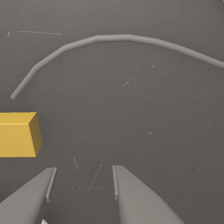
[request] Guess how far the point at (197,79) is from the lens. [centimetres]
[reply] 17.6 cm
[request] Range to the point at (34,67) in centimetres?
[reply] 15.9 cm
[request] If I'm looking through this camera, how far away is the point at (159,87) in centimetres?
[reply] 17.8 cm
[request] The point at (156,167) is how far from the camera in centimetres?
[reply] 22.3 cm
